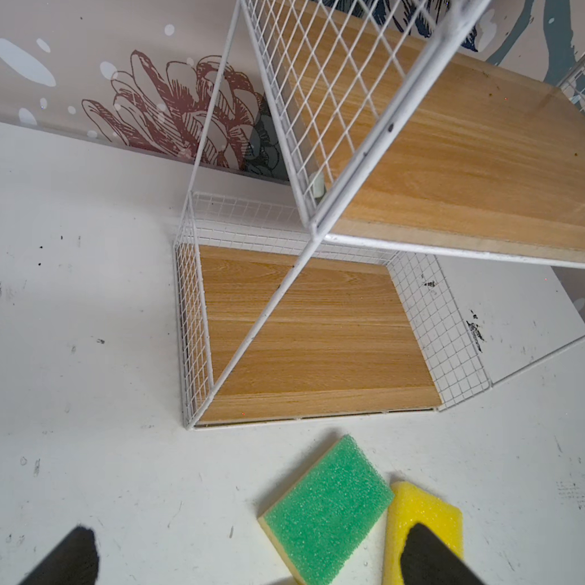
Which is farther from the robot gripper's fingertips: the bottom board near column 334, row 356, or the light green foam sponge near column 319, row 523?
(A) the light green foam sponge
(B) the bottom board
B
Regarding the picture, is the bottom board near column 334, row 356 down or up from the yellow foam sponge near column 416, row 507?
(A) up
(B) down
A
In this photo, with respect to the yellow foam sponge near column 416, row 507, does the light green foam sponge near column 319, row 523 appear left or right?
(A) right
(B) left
B
